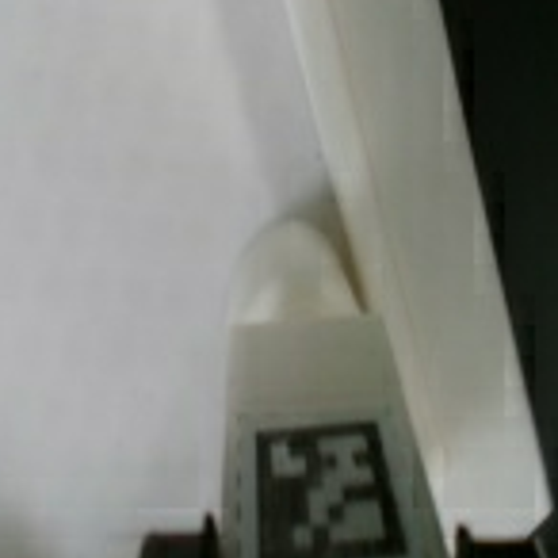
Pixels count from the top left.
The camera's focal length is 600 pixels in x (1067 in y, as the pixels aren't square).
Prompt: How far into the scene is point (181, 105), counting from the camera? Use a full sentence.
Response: From the viewpoint of this photo, point (181, 105) is 14.5 cm away.

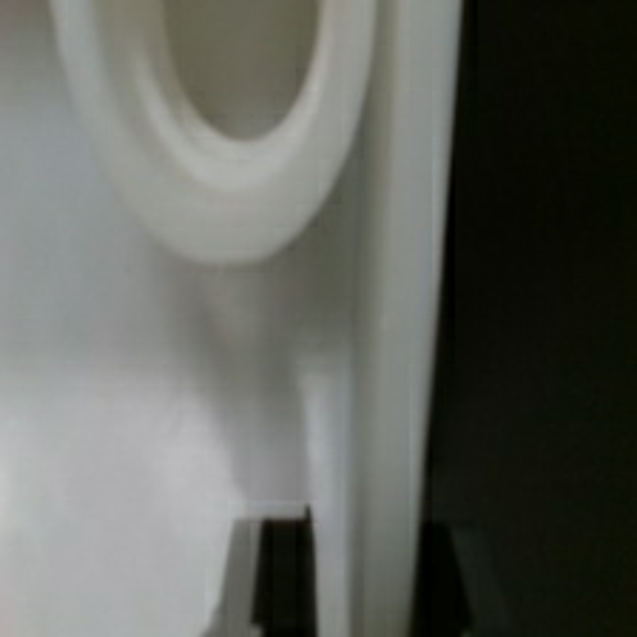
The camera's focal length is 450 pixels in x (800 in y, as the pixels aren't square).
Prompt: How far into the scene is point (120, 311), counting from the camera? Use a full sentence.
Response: From the viewpoint of this photo, point (120, 311) is 9.9 cm away.

